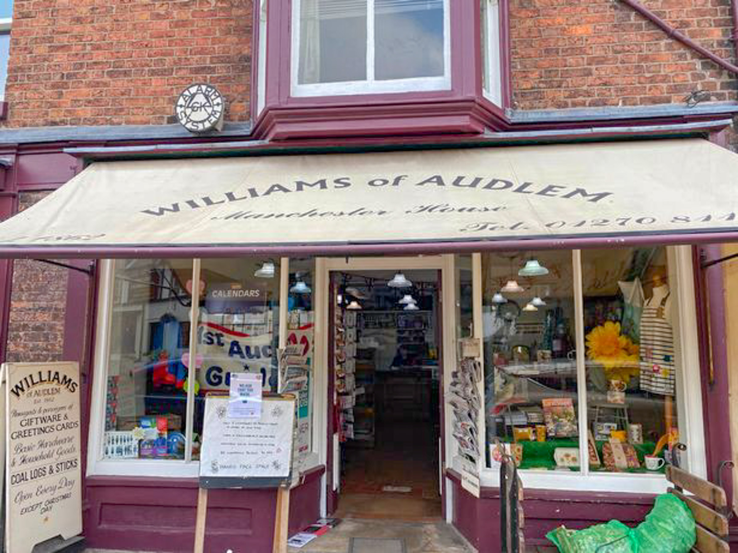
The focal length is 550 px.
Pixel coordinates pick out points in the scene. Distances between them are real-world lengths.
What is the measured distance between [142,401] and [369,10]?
448 cm

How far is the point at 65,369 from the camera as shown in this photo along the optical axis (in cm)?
482

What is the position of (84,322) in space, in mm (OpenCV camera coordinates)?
(-2745, 442, 5277)

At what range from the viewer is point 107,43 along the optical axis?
19.2 ft

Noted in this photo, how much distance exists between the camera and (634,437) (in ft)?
16.5

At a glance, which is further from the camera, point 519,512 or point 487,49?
point 487,49

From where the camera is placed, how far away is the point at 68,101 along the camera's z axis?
580 centimetres

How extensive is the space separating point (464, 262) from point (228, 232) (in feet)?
8.62

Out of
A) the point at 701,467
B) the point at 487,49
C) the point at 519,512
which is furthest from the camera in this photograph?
the point at 487,49

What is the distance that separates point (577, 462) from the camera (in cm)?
499

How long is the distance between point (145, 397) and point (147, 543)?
1.37m

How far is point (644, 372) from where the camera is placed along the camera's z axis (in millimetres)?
5070

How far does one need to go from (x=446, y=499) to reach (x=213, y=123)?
4486 millimetres

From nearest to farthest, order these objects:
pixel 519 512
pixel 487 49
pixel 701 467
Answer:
pixel 519 512, pixel 701 467, pixel 487 49

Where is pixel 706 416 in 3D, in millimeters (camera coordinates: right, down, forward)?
(2842, 1183, 4602)

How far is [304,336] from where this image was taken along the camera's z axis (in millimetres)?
5828

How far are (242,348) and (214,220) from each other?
2.03 meters

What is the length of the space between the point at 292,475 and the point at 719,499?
3.29 m

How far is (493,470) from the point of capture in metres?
5.07

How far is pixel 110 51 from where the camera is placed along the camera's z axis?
5840mm

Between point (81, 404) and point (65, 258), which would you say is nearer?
point (65, 258)

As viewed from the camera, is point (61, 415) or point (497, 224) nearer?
point (497, 224)

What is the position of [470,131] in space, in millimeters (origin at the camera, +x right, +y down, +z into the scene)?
(911, -1300, 4883)
